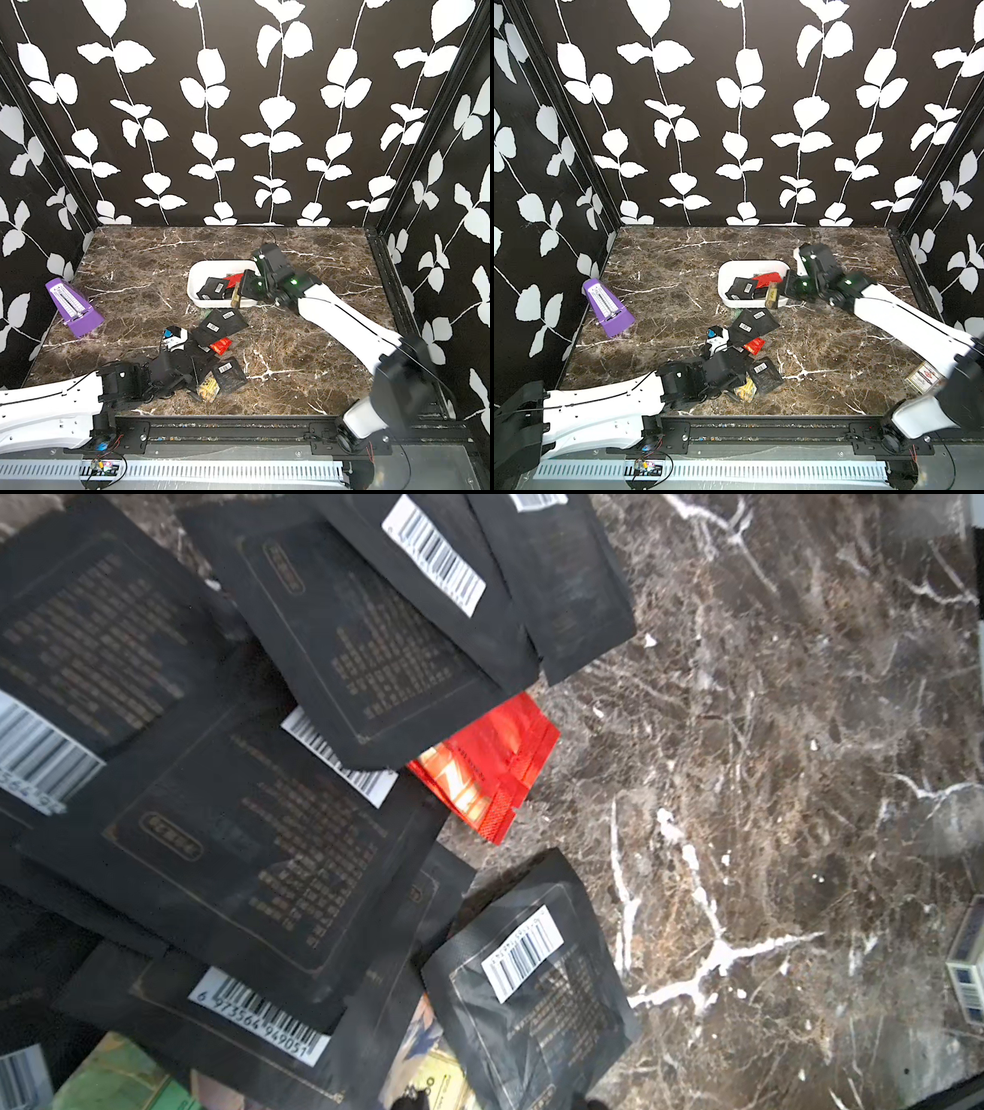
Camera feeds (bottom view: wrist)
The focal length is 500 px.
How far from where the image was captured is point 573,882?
0.670 ft

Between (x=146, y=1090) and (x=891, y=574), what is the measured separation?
0.536 m

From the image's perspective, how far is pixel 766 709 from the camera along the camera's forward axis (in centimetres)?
29.1

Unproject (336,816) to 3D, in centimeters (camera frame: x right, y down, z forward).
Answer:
(-4.5, 0.5, 15.1)

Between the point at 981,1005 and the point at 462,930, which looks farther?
the point at 981,1005

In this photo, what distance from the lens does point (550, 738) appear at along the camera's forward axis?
0.660 feet

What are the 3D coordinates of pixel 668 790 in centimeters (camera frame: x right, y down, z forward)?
(8.6, -0.5, 24.3)

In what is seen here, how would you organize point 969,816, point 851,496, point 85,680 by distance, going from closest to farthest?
point 85,680, point 851,496, point 969,816

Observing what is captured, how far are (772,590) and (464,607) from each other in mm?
234

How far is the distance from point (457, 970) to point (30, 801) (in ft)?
0.380

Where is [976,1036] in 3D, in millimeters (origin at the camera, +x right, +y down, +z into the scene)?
(417, 188, 403)

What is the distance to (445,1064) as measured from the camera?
0.165m

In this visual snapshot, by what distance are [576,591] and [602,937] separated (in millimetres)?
134

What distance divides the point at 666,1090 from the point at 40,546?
0.278m

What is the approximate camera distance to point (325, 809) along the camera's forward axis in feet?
0.491

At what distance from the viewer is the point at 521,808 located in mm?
200

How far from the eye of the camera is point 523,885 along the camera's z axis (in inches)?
7.52

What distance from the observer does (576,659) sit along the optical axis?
0.203 meters

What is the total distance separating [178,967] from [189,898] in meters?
0.015

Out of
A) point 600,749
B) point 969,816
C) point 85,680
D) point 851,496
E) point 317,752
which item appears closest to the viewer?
point 85,680

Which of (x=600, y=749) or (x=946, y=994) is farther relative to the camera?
(x=946, y=994)

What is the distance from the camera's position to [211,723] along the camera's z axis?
13.8 centimetres

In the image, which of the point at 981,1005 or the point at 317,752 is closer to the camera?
the point at 317,752
